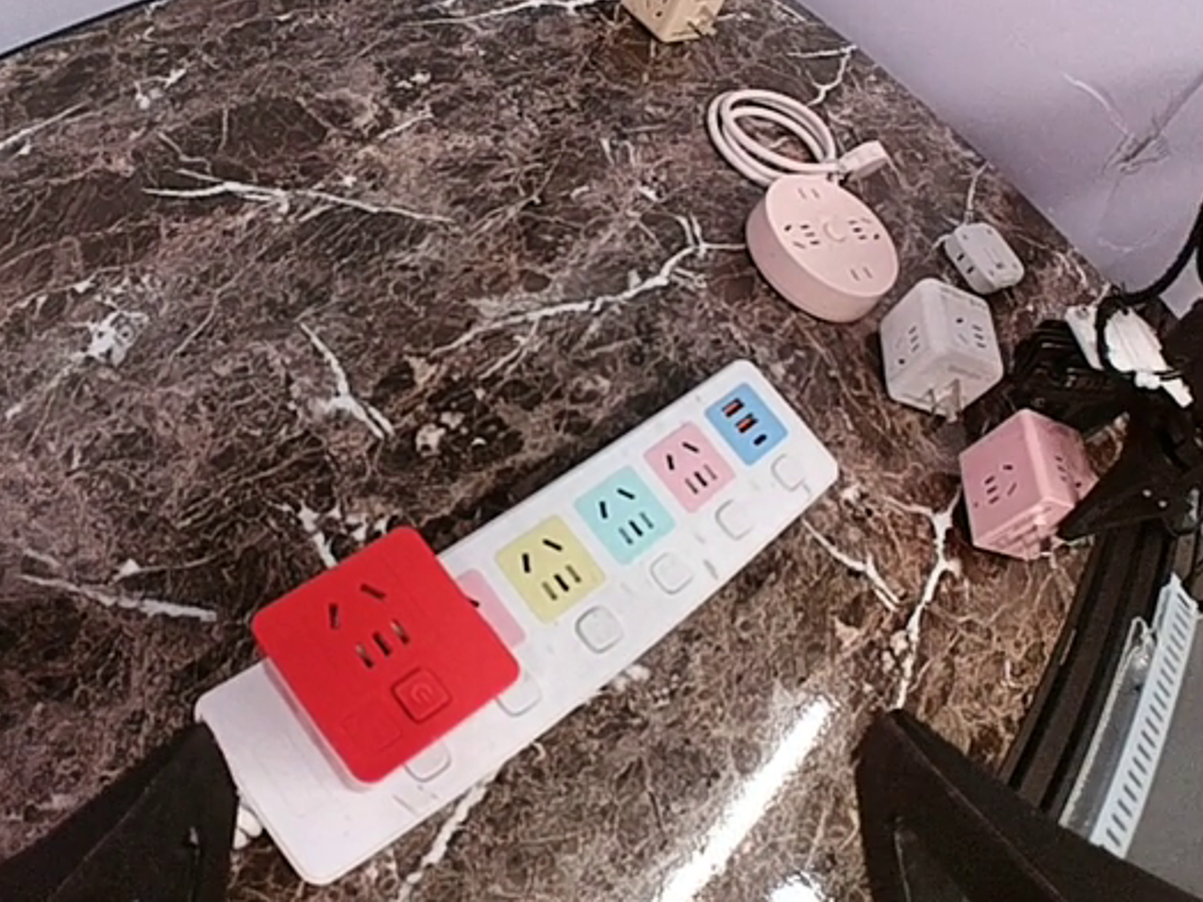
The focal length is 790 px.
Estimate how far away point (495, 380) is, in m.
0.379
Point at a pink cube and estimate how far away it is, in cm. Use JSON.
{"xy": [1027, 470], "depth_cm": 36.4}
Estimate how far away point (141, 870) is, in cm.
6.6
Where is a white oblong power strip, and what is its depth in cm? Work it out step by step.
Pixel: (684, 498)
Endpoints: (476, 532), (583, 702)
Size in the image = sqrt((583 - 476)**2 + (702 - 532)**2) = 201 px
Real size ~ 7.8 cm
Depth = focal length * real size / size in the image = 790 * 7.8 / 201 = 30.7 cm
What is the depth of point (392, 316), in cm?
38.3
